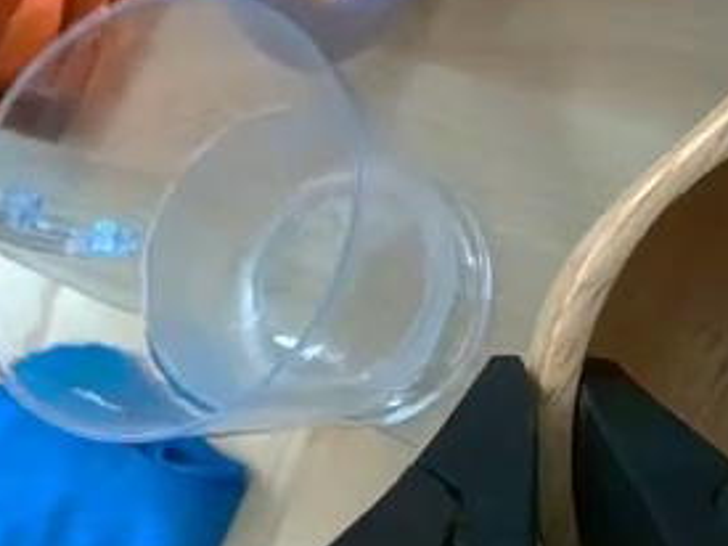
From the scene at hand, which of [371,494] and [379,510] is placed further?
[371,494]

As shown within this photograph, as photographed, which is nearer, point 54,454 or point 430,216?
point 430,216

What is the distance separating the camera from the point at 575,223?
7.75 inches

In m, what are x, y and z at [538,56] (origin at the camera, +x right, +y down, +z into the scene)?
(0.044, -0.054, 0.209)

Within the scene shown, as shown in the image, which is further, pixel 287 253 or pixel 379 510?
pixel 287 253

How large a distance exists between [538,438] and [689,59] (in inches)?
5.61

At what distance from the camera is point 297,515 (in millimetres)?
365

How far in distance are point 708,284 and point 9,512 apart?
38.3 cm

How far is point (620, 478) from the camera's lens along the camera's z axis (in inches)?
2.83

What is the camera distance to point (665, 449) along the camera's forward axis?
0.247ft

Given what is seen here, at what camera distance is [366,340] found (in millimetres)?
214

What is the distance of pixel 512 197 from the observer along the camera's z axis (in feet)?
0.673

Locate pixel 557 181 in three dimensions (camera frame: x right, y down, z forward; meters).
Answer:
(0.046, -0.022, 0.201)

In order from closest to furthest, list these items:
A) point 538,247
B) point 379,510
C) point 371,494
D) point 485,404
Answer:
1. point 379,510
2. point 485,404
3. point 538,247
4. point 371,494

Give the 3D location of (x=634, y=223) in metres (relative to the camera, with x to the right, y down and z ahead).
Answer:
(0.029, -0.005, 0.088)

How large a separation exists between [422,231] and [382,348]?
0.099 feet

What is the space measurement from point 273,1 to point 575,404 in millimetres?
118

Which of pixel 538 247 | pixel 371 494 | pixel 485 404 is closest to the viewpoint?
pixel 485 404

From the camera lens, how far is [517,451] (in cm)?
7.6

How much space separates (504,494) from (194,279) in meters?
0.175

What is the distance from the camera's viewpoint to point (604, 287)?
8.8cm

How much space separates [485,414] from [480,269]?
0.121 meters

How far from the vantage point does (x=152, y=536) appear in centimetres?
38.4
